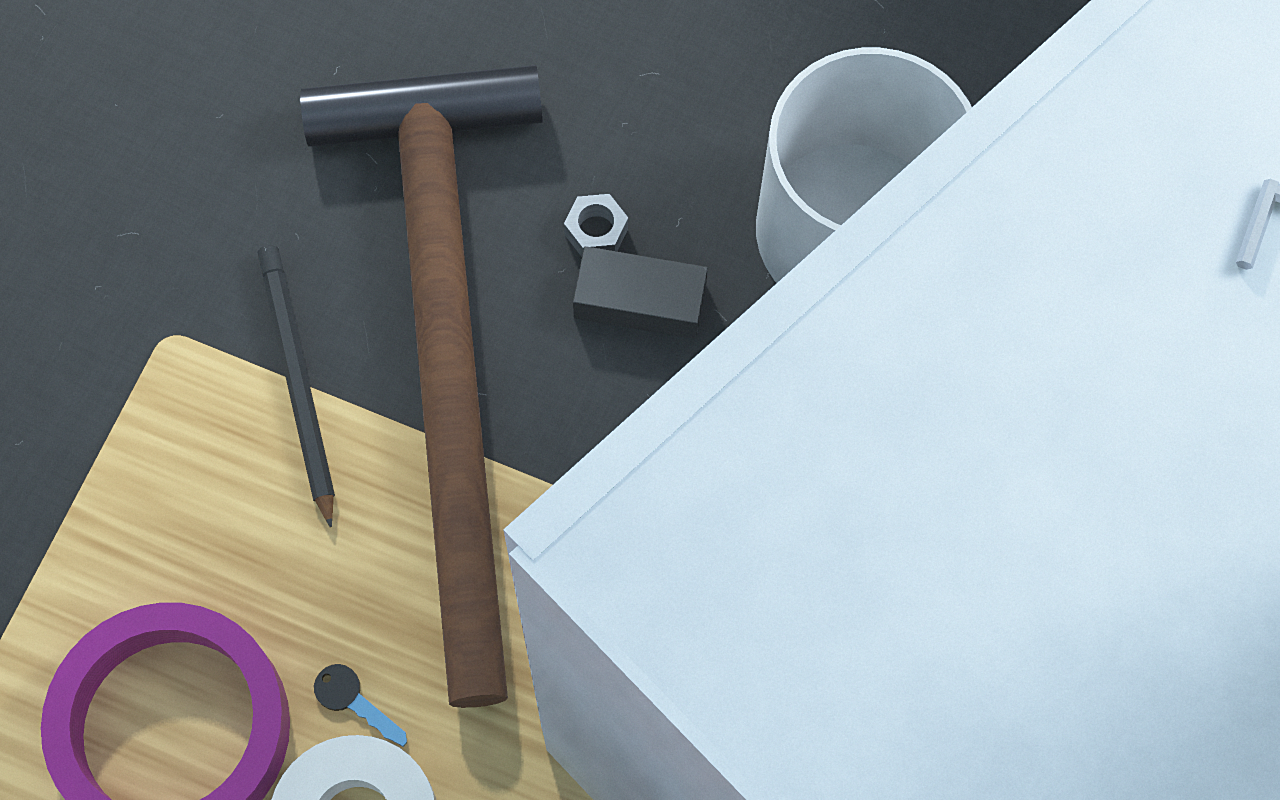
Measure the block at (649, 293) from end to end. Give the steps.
Real size: about 5.7 cm
Endpoints: (577, 281), (702, 303)
Apparent size = sqrt((702 - 577)^2 + (303 - 281)^2) = 127 px
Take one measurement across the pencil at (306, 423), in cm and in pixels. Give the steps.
Real size: about 13.6 cm
Endpoints: (267, 245), (330, 526)
Apparent size = sqrt((330 - 267)^2 + (526 - 245)^2) = 288 px
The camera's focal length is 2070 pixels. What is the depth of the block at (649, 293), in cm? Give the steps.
Distance from the camera = focal length * real size / apparent size = 2070 * 5.7 / 127 = 92.9 cm
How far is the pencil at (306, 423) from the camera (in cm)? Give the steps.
Distance from the camera = focal length * real size / apparent size = 2070 * 13.6 / 288 = 97.8 cm
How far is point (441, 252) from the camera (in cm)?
92.9
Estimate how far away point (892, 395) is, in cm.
59.5
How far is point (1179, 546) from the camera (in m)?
0.581
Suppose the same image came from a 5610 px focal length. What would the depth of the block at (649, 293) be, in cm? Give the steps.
Distance from the camera = focal length * real size / apparent size = 5610 * 5.7 / 127 = 251.8 cm
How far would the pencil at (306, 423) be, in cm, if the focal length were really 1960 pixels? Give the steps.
Distance from the camera = focal length * real size / apparent size = 1960 * 13.6 / 288 = 92.6 cm
